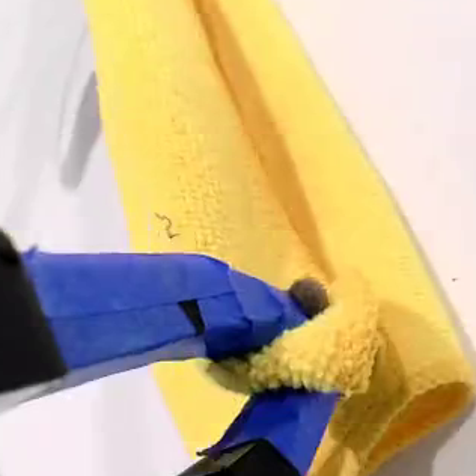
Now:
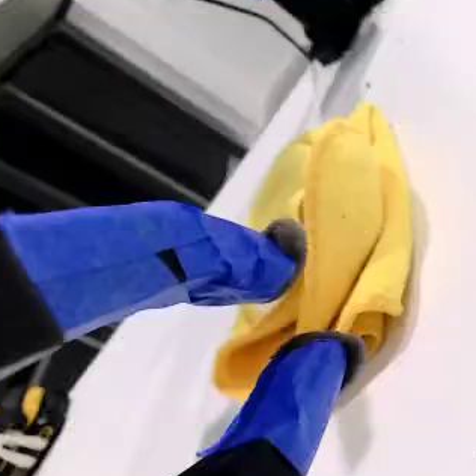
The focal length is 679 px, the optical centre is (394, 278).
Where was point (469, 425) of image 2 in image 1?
[443, 237]
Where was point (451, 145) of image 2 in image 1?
out of view
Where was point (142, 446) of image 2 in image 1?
[45, 232]
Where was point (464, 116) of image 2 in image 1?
out of view
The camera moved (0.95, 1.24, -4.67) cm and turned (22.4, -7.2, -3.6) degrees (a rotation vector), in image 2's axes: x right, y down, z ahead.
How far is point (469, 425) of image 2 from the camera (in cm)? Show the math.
Match in image 1: (443, 237)
Lens distortion: small
Corrected for the turn = (443, 237) rotated by (-22.4, 7.2, 3.6) degrees = (530, 519)
Shift in y = 519 − 425 = 94 px
Pixels from centre = 519 − 278 = 241 px
Depth = (focal length × move down − pixels from centre × move ahead) ÷ shift = (679 × 1.24 − 241 × (-4.67)) ÷ 94 = (841.96 − (-1125.47)) ÷ 94 = 1967.43 ÷ 94 = 20.9 cm
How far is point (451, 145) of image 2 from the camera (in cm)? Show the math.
Match in image 1: out of view, so can't triangulate
Estimated depth ≈ 30.6 cm
